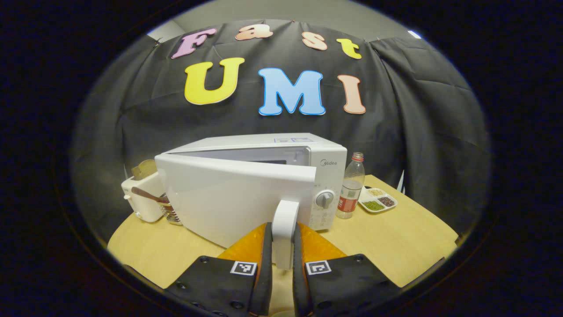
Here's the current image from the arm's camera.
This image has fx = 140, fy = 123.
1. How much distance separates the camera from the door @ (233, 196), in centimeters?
approximately 16.2 centimeters
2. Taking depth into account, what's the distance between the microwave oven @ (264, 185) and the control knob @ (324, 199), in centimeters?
approximately 19.4 centimeters
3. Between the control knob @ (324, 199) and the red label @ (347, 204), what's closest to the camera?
the control knob
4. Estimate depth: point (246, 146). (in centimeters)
approximately 26.0 centimeters
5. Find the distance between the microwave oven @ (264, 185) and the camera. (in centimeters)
approximately 14.5 centimeters
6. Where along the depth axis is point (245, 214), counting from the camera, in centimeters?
approximately 16.8 centimeters
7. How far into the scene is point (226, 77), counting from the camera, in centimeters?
approximately 58.4 centimeters
